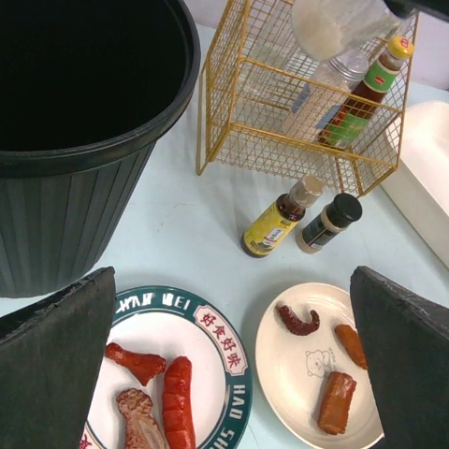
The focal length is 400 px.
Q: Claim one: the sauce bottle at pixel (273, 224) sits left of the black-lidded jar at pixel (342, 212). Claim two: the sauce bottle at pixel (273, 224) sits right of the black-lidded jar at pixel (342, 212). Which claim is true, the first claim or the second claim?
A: the first claim
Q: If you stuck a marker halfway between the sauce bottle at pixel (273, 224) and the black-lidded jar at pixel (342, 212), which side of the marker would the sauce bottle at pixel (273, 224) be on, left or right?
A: left
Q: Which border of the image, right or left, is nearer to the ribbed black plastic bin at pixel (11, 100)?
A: left
